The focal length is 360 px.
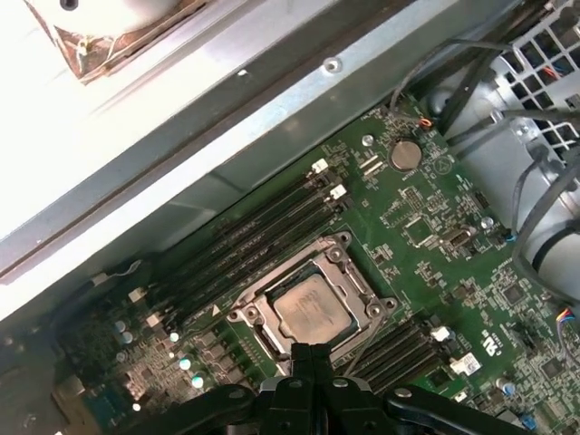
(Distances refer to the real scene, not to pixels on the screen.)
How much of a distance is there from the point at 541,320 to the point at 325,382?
0.213 m

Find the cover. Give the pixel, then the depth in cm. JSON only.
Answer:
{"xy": [256, 314], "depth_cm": 24.3}

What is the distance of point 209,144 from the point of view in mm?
102

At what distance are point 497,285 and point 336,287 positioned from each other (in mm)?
113

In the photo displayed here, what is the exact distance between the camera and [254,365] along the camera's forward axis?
25.0cm

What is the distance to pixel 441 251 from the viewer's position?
0.249 m

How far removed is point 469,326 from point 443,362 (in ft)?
0.109

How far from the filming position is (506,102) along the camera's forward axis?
264 millimetres

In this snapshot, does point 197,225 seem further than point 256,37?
No

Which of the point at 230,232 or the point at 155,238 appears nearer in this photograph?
the point at 155,238

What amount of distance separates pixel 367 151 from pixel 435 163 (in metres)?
0.048

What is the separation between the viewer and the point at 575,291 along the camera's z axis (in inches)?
10.24

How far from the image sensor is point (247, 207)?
0.250 metres

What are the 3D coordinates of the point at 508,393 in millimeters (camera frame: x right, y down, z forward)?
(151, 117, 242)

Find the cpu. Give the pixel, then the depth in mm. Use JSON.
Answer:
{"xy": [308, 309], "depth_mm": 242}

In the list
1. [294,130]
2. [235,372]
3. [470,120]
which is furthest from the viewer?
[470,120]

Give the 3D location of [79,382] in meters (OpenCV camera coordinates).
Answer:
(-0.133, 0.103, 0.228)

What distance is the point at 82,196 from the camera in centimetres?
10.1

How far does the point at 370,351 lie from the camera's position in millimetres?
246
